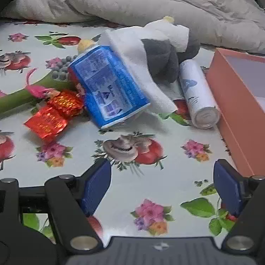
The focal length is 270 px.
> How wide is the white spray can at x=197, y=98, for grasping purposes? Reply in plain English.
Measured across, the white spray can at x=197, y=98 comes to 5.9 cm.
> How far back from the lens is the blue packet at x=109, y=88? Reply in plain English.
Relative to the camera, the blue packet at x=109, y=88 sits at a depth of 48.0 cm.
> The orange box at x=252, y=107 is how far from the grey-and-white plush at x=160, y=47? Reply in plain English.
The actual distance between the grey-and-white plush at x=160, y=47 and the orange box at x=252, y=107 is close to 23.4 cm.
